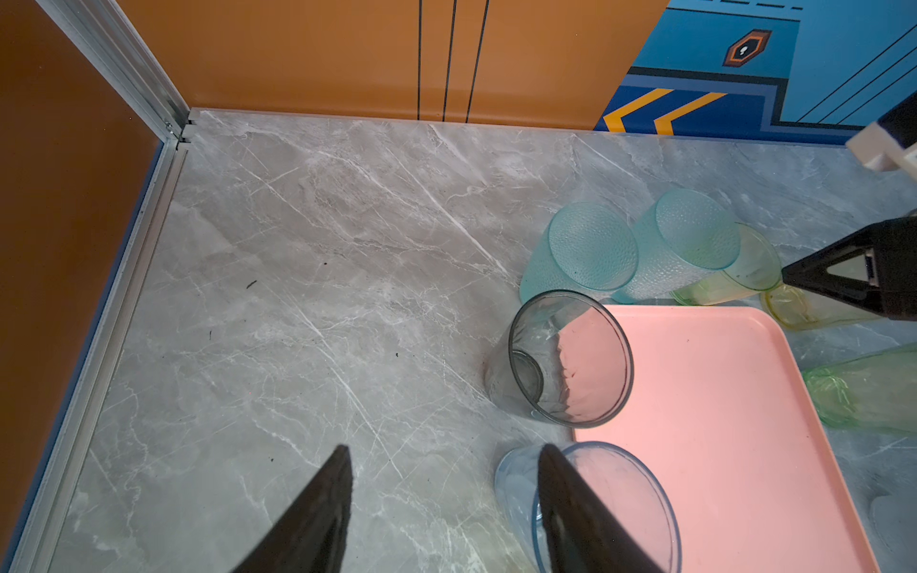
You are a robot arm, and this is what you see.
Which border of the image, left or right, is farther from the pale blue tumbler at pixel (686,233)? -> Left.
If I rotate the picture 270 degrees clockwise, is the gripper above or below the pale blue tumbler? -> Below.
If arms enter from the left and right edges of the photo and the nearer arm always does the grasp, should the right arm take the tray at pixel (718,422)? -> Yes.
